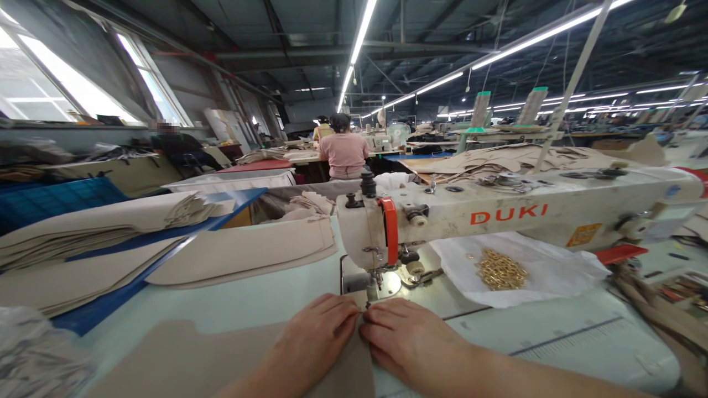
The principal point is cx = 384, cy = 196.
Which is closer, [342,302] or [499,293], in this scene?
[342,302]

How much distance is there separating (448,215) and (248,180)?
1437 mm

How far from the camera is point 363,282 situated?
30.8 cm

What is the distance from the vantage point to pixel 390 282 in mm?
306

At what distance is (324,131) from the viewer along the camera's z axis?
251.9 cm

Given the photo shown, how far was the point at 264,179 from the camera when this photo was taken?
120.1cm

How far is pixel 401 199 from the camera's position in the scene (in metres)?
0.205

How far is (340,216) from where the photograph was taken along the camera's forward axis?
0.610 feet

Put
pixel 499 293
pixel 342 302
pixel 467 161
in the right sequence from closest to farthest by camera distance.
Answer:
pixel 342 302
pixel 499 293
pixel 467 161

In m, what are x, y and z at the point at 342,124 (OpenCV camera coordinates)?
(-0.349, -0.781, 1.465)

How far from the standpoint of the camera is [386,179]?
1.045 meters

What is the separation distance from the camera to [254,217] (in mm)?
942

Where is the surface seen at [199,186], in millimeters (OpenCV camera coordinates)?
(-1217, -86, 1165)

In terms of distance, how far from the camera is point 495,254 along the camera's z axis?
35.7cm

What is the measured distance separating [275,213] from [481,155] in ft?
3.946

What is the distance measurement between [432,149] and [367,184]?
1949 mm

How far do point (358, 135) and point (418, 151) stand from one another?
2.474 feet

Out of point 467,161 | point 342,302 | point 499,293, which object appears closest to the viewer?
point 342,302

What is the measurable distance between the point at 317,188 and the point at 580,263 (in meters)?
0.990

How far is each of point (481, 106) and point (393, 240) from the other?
0.553m

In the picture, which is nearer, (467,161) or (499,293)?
(499,293)

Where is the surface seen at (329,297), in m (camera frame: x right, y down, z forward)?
(-0.073, 0.179, 0.235)
